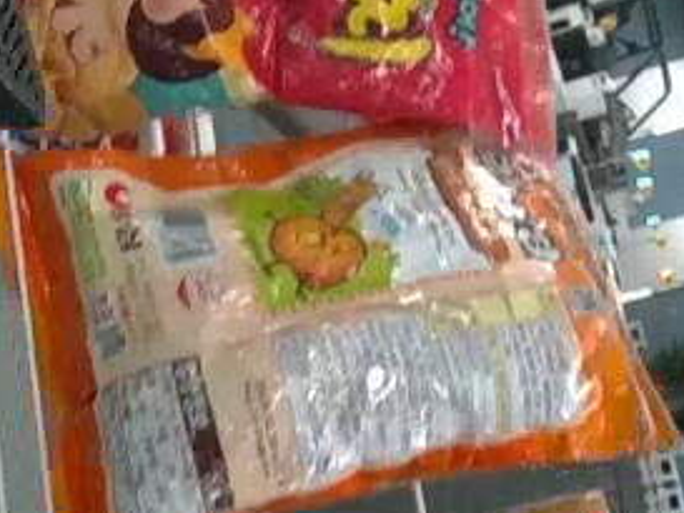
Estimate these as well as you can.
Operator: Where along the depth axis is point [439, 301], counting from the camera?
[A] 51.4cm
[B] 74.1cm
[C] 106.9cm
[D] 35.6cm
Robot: D
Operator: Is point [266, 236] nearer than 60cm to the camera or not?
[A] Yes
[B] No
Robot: A
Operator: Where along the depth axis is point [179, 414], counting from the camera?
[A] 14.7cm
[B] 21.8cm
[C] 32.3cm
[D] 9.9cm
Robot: C
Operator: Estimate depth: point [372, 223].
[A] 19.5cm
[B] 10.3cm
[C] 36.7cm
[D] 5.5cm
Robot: C
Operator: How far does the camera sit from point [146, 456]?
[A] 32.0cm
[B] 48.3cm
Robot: A
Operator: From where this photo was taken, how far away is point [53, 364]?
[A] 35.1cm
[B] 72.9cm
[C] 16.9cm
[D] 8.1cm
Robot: A
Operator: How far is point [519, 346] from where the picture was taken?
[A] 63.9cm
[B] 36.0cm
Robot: B
